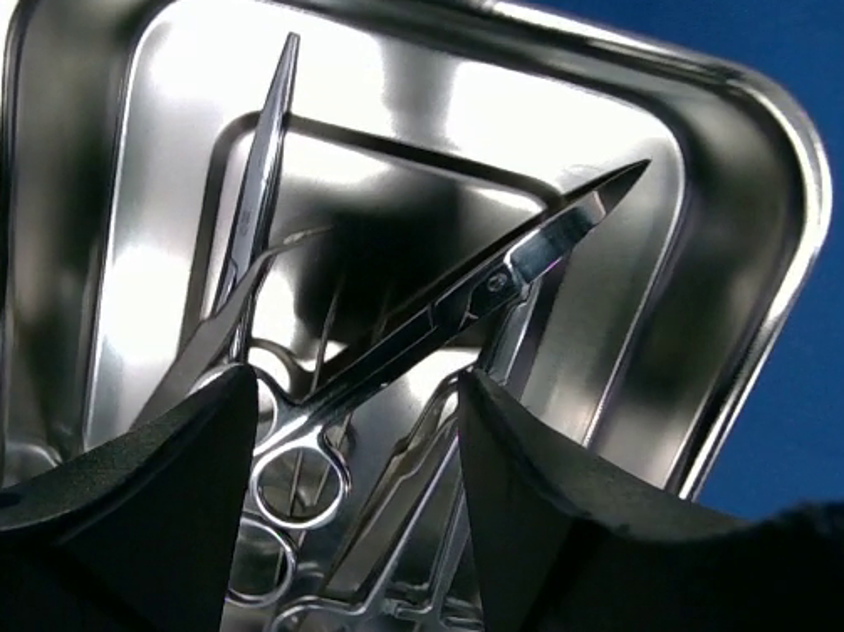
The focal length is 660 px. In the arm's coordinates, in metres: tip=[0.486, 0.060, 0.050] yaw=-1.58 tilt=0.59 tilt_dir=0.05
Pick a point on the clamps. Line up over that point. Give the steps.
Clamps: pixel (509, 331)
Going straight down, the gripper lands at: (367, 337)
Error right in the picture ≈ 0.038 m
Error up in the picture ≈ 0.003 m
Picture right, in the arm's axes = (cos(yaw), sin(yaw)) = (cos(-1.58), sin(-1.58)) = (-0.009, -1.000)
Picture up, in the arm's axes = (-sin(yaw), cos(yaw)) = (1.000, -0.009)
Move = error right * picture right + error up * picture up = 0.038 * (-0.009, -1.000) + 0.003 * (1.000, -0.009) = (0.003, -0.038) m
New position = tip + move = (0.486, 0.060) + (0.003, -0.038) = (0.489, 0.022) m
Distance to move = sqrt(0.003^2 + (-0.038)^2) = 0.038 m
Lined up before the move (within 0.02 m)? 0.038 >= 0.02, so no
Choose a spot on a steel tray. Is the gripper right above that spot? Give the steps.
Steel tray: pixel (57, 114)
Going straight down, the gripper lands at: (367, 337)
Error right in the picture ≈ -0.066 m
Error up in the picture ≈ 0.058 m
Picture right, in the arm's axes = (cos(yaw), sin(yaw)) = (cos(-1.58), sin(-1.58)) = (-0.009, -1.000)
Picture up, in the arm's axes = (-sin(yaw), cos(yaw)) = (1.000, -0.009)
Move = error right * picture right + error up * picture up = -0.066 * (-0.009, -1.000) + 0.058 * (1.000, -0.009) = (0.059, 0.065) m
New position = tip + move = (0.486, 0.060) + (0.059, 0.065) = (0.545, 0.125) m
Distance to move = sqrt(0.059^2 + 0.065^2) = 0.088 m
Lined up (within 0.02 m)? 0.088 >= 0.02, so no
